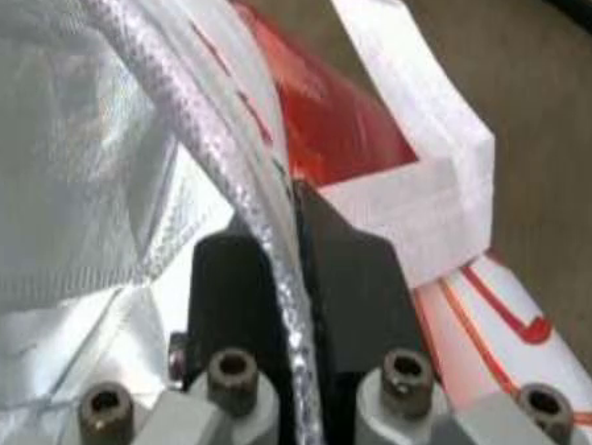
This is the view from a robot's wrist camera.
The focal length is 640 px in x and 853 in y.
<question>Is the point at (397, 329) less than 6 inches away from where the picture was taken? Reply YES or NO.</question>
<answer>YES</answer>
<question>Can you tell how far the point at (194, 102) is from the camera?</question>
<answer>4.4 inches</answer>
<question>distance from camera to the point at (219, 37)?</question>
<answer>5.4 inches</answer>
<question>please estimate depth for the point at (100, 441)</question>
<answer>3.3 inches</answer>
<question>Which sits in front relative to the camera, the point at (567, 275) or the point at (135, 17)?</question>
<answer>the point at (135, 17)</answer>
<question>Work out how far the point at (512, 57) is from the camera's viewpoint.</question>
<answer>47.3 inches</answer>
